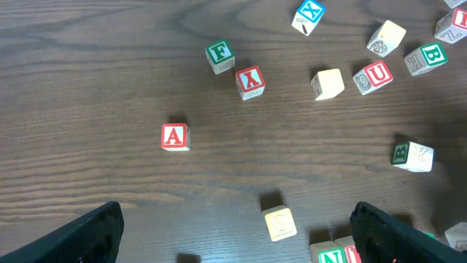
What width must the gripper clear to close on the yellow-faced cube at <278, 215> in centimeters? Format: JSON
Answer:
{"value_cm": 3.0}
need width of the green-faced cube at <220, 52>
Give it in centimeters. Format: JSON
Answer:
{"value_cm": 3.3}
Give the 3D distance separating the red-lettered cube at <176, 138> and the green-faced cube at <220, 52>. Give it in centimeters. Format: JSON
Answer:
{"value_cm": 12.5}
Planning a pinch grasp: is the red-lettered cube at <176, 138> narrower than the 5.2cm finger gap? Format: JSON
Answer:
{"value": true}
